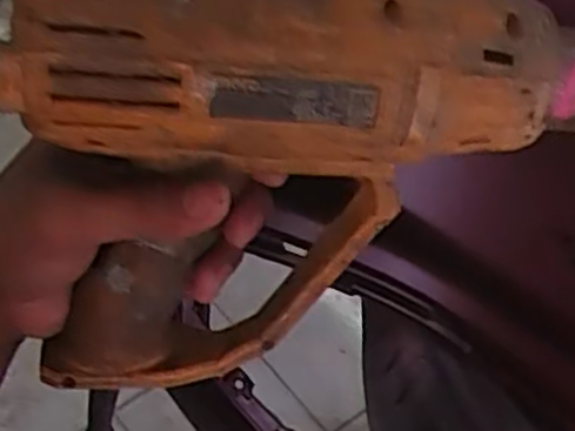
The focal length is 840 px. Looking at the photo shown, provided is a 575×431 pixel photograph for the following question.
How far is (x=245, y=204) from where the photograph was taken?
0.32 meters

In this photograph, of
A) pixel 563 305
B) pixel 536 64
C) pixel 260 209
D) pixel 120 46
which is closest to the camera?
pixel 120 46

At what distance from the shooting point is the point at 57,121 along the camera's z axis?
0.28m

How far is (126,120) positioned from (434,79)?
100 millimetres

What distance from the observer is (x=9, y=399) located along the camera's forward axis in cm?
168.5

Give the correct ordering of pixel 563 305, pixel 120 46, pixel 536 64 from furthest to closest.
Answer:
pixel 563 305, pixel 536 64, pixel 120 46

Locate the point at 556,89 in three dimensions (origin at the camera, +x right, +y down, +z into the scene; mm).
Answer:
(95, -44, 291)

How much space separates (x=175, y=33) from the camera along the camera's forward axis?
26.1cm

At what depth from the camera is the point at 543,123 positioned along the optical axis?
302mm

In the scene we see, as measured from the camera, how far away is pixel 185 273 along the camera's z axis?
0.34 metres

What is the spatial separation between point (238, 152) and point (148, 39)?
0.05 metres

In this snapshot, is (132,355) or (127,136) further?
(132,355)

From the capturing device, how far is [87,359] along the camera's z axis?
356 millimetres

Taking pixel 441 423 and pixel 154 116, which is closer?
pixel 154 116

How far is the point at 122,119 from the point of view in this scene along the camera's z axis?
27.4 cm

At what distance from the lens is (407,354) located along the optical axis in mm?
580

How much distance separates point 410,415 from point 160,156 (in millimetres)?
342

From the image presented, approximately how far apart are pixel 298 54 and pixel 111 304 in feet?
0.44

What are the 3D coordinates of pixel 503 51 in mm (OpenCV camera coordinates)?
(74, -57, 287)

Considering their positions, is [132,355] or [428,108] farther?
[132,355]

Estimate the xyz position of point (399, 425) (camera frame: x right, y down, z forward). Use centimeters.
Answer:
(8.0, 15.1, 59.2)

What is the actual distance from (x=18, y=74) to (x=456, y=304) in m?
0.35

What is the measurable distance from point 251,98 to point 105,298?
4.50 inches
